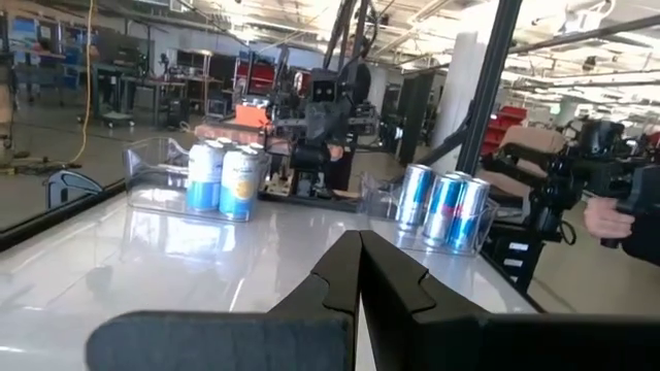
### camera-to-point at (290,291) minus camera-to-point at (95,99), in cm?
-359.5 centimetres

